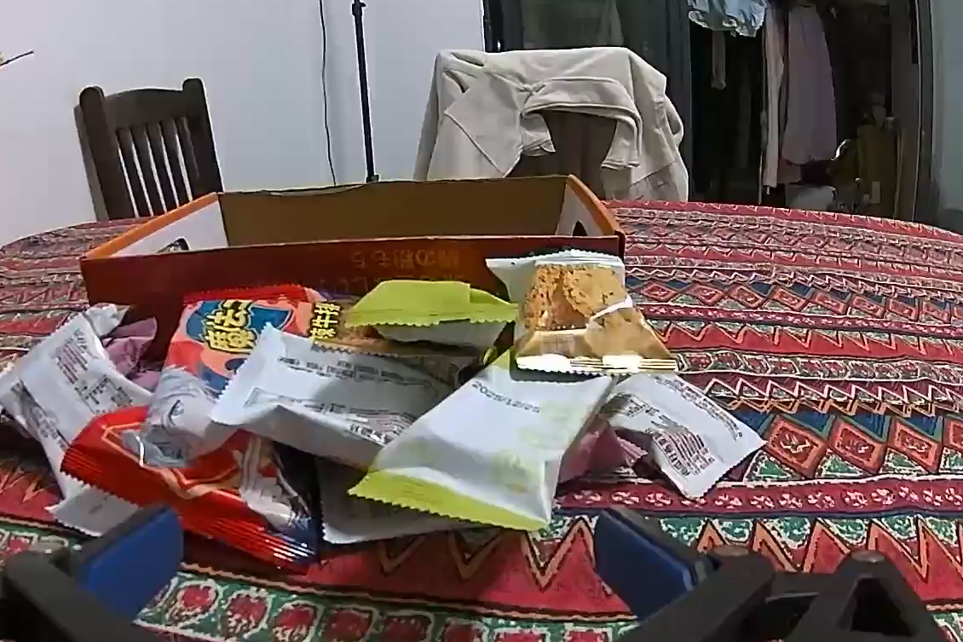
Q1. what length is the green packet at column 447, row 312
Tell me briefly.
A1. Best guess, 5.5 centimeters.

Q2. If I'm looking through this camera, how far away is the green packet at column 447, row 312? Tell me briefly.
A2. Roughly 21.2 centimeters from the viewpoint.

